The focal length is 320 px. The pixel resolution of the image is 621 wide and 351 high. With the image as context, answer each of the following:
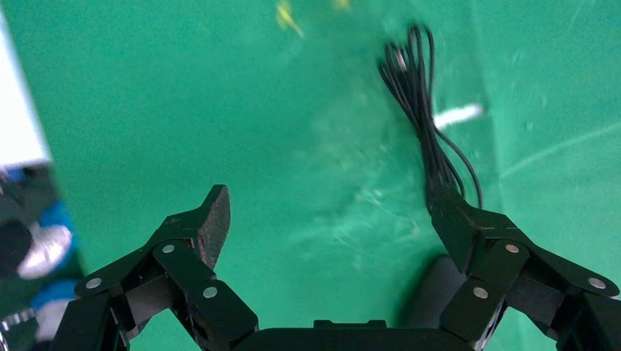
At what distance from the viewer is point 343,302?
0.235 metres

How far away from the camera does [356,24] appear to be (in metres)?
0.212

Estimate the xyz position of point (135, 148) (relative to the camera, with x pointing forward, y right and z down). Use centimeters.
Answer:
(21.1, -11.7, -2.0)

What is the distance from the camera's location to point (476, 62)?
21.9 centimetres

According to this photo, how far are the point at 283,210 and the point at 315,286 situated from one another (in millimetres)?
61

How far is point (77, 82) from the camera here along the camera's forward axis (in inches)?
8.01

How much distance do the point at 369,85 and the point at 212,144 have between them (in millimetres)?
113

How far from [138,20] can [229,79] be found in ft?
0.220

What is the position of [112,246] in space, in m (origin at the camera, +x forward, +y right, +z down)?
(0.218, -0.138, 0.046)

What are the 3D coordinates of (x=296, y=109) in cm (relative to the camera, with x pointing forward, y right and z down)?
(21.6, -1.1, -4.7)

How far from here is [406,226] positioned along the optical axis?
9.10 inches

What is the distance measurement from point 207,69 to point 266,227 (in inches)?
4.43

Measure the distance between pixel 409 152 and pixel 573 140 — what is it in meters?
0.122

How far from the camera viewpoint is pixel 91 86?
0.204 m

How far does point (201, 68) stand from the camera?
0.208 metres

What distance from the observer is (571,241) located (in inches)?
9.44

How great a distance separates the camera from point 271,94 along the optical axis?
213 mm

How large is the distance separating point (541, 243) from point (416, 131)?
130 millimetres
